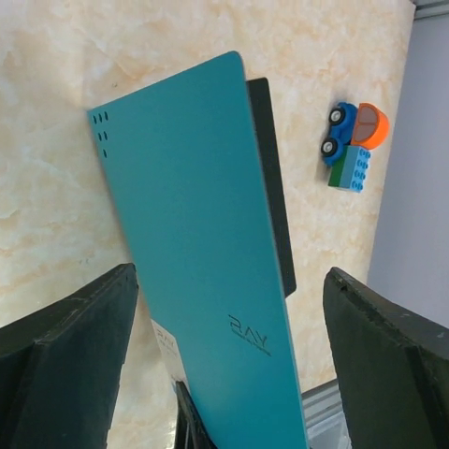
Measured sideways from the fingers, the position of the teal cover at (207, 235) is 1.3 centimetres left.
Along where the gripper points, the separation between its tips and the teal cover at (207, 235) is 8.2 centimetres.
